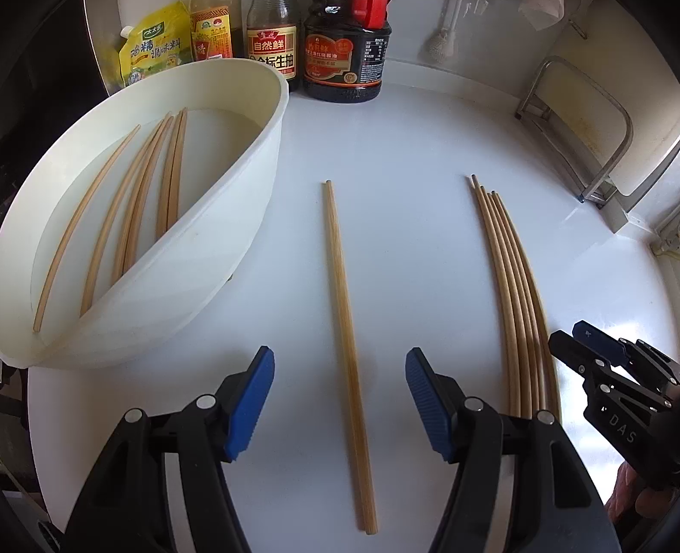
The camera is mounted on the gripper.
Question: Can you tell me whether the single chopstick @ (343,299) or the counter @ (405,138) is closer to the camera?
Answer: the single chopstick

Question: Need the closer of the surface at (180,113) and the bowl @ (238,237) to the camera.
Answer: the bowl @ (238,237)

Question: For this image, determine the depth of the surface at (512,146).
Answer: 27.4 cm

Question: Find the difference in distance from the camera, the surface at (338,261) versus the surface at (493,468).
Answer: 11.9 cm

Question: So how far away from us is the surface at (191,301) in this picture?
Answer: 11.0 cm

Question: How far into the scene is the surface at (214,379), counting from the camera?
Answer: 12.6 cm

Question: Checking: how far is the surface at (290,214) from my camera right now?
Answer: 18.1 cm

